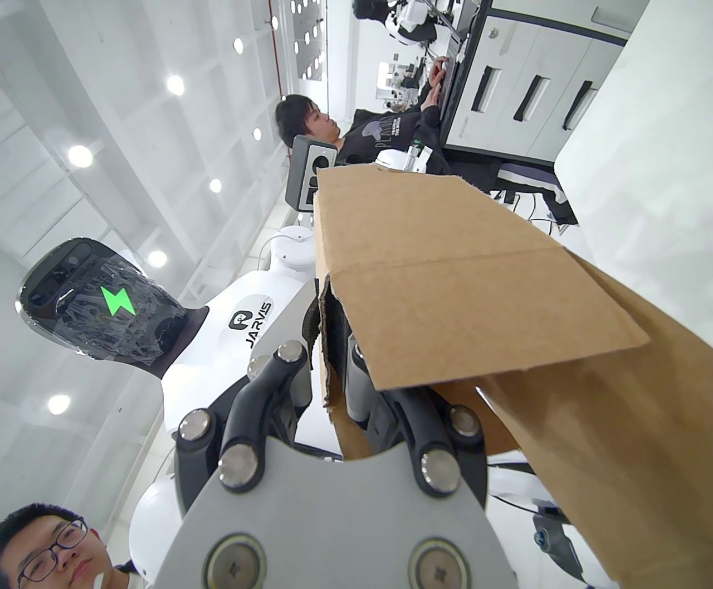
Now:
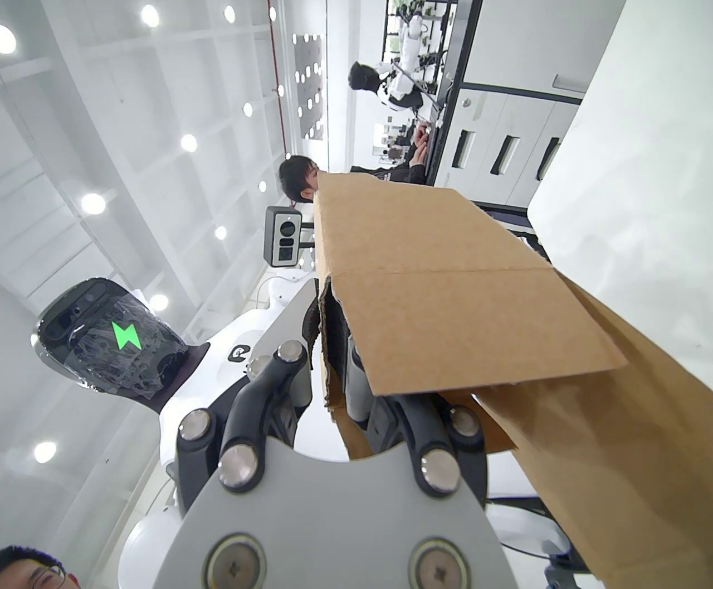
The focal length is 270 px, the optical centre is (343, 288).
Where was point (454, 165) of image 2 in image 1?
[474, 108]
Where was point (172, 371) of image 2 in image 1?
[171, 337]
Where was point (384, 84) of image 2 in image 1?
[393, 13]
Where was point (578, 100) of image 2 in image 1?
[622, 41]
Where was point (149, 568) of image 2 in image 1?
[159, 535]
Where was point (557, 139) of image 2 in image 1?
[590, 83]
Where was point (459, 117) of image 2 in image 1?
[484, 51]
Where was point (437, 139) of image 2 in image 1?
[456, 76]
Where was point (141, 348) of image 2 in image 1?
[135, 313]
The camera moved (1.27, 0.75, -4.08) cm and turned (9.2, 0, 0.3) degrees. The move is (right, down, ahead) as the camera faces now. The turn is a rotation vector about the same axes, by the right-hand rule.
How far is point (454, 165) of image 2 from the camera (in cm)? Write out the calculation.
Same point in image 1: (474, 108)
Lens distortion: too large to triangulate
Depth ≈ 88.7 cm
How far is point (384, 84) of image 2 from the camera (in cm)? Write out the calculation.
Same point in image 1: (393, 13)
Lens distortion: too large to triangulate
Depth ≈ 193.5 cm
